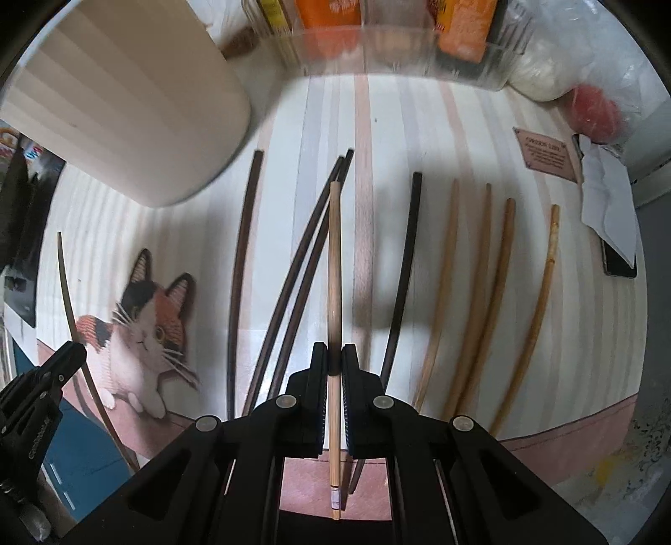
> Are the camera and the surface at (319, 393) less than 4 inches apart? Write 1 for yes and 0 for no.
1
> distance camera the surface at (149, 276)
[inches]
The surface at (149, 276) sits about 6.9 inches away.
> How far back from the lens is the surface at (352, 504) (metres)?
I'd estimate 0.142 metres.
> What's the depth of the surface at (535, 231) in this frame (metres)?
The surface at (535, 231) sits about 0.144 metres away.
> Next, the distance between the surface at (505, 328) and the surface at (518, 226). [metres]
I get 0.072 metres.
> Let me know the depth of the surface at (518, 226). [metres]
0.146 metres from the camera.
